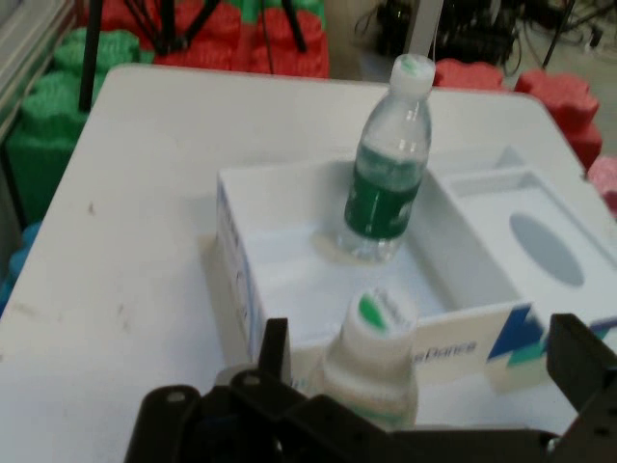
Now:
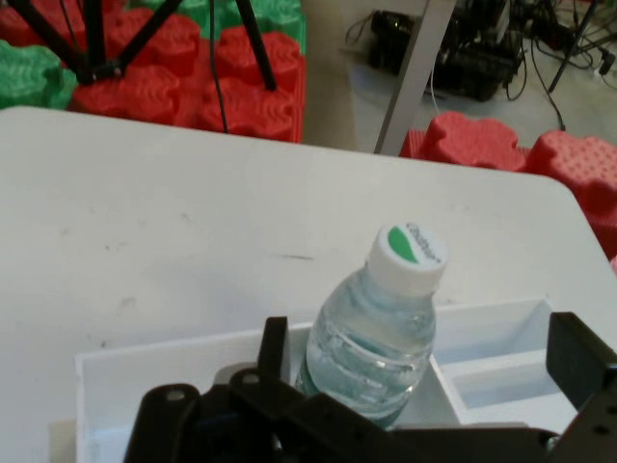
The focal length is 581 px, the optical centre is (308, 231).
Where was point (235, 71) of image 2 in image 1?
[272, 41]
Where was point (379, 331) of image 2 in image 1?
[399, 125]
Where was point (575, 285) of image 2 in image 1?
[542, 160]
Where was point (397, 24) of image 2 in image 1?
[400, 13]
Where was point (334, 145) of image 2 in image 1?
hidden
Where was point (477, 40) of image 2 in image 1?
[473, 21]
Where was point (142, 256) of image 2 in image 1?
[231, 150]
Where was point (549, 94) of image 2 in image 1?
[543, 68]
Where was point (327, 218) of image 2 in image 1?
[357, 125]
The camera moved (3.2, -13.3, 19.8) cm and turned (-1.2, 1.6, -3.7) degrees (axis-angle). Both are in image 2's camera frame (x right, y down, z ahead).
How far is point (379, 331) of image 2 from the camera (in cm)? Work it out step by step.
Match in image 1: (399, 125)
Lens distortion: small
Corrected for the turn = (399, 125) rotated by (1.2, -1.6, 3.7) degrees = (390, 118)
Disparity in y = 118 - 331 = -213 px
Pixels from centre = 118 - 231 = -113 px
Depth = (focal length × move down - pixels from centre × move ahead) / disparity = (581 × (-13.3) - (-113) × 19.8) / (-213) = (-7727.3 - (-2237.4)) / (-213) = -5489.9 / (-213) = 25.8 cm
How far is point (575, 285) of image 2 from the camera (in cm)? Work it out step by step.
Match in image 1: (542, 160)
Lens distortion: small
Corrected for the turn = (542, 160) rotated by (1.2, -1.6, 3.7) degrees = (528, 163)
Disparity in y = 163 - 285 = -122 px
Pixels from centre = 163 - 231 = -68 px
Depth = (focal length × move down - pixels from centre × move ahead) / disparity = (581 × (-13.3) - (-68) × 19.8) / (-122) = (-7727.3 - (-1346.4)) / (-122) = -6380.9 / (-122) = 52.3 cm
